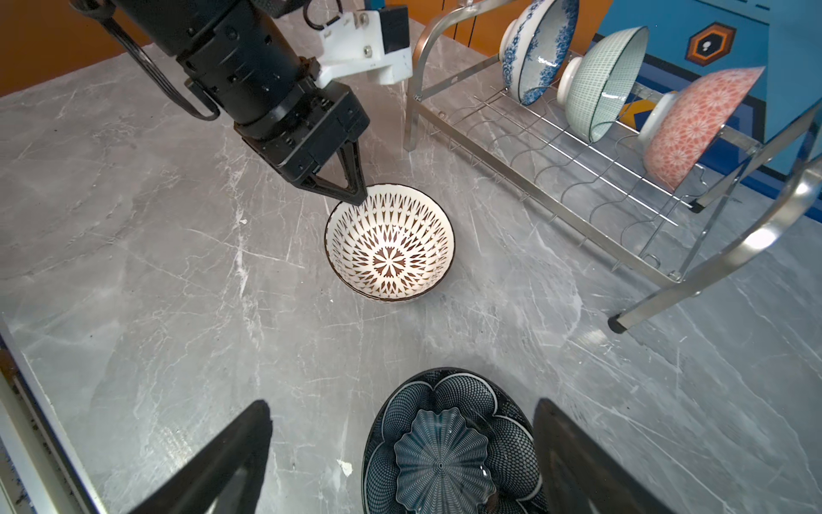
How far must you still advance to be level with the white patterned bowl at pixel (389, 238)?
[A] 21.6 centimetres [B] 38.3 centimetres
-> [A]
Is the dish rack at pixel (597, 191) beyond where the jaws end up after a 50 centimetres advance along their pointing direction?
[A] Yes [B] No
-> [B]
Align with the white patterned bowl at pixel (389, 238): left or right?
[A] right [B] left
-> [B]
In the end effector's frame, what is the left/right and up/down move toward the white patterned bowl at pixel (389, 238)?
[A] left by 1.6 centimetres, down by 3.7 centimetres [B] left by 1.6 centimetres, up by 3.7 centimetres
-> [A]
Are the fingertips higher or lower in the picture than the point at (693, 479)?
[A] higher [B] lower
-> [A]
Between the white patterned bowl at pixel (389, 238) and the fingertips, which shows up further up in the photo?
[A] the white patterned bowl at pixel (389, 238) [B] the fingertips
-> [A]
